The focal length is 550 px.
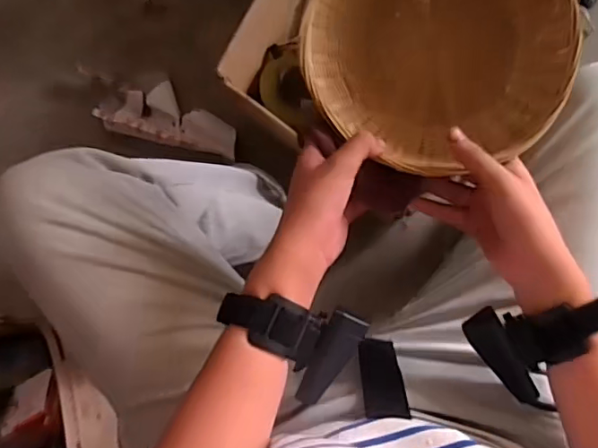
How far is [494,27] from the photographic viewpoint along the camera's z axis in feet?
1.45

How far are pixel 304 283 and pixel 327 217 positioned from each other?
0.05 metres

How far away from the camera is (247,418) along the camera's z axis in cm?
36.8

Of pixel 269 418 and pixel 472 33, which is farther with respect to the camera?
pixel 472 33

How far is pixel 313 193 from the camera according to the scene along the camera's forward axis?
41.1 cm

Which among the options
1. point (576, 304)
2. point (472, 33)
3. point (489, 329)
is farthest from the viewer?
point (472, 33)

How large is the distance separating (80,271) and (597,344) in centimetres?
40.6

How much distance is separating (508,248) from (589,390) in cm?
10.8

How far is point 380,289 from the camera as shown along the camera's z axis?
0.90 metres

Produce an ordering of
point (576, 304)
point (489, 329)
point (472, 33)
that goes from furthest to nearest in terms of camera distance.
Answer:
point (472, 33)
point (489, 329)
point (576, 304)

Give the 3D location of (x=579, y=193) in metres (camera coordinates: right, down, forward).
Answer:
(0.258, -0.028, 0.467)

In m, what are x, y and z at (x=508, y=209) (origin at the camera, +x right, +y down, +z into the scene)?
(0.152, -0.011, 0.376)

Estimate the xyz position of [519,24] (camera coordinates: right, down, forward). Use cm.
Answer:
(18.8, -16.9, 43.1)

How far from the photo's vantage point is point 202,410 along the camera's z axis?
0.37 m

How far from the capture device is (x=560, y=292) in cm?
36.6

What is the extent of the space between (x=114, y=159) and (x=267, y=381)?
1.139ft

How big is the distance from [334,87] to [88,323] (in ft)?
0.93

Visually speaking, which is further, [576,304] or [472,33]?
[472,33]

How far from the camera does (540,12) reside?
0.42m

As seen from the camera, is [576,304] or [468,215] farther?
[468,215]

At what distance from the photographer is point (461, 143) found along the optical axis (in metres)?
0.40

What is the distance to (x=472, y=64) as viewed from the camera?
45.7 cm

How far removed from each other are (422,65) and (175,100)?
65.0 cm
